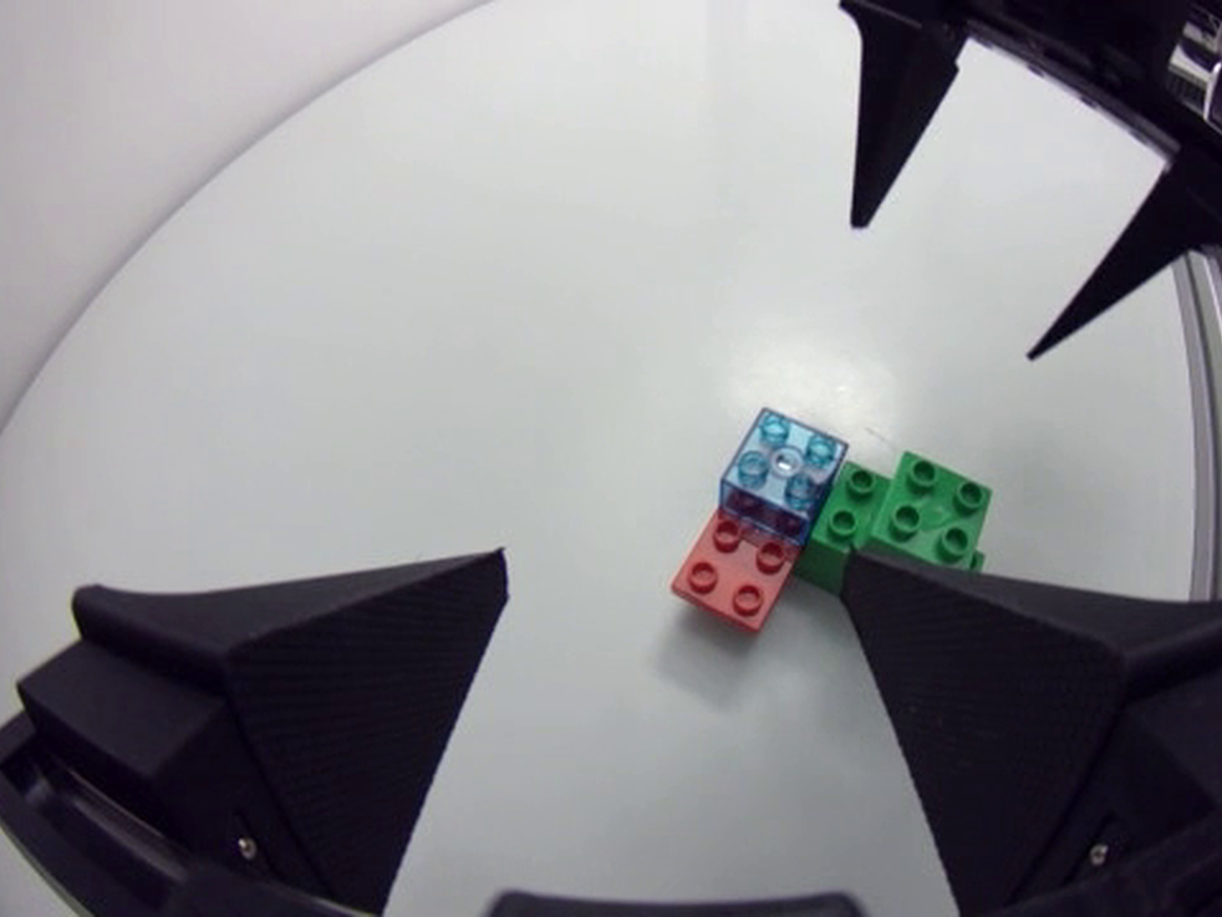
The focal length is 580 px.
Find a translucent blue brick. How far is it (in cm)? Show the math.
Position in the image: (785, 462)
Edge pixels: (756, 522), (804, 427)
Apparent span = sqrt((804 - 756)**2 + (522 - 427)**2) = 106 px
Physical span ~ 3.4 cm
Distance = focal length * physical span / apparent span = 580 * 3.4 / 106 = 18.6 cm
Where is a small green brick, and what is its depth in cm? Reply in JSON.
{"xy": [859, 487], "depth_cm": 17.6}
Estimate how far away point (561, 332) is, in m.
0.276
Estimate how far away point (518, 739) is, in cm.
17.5
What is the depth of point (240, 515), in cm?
22.7
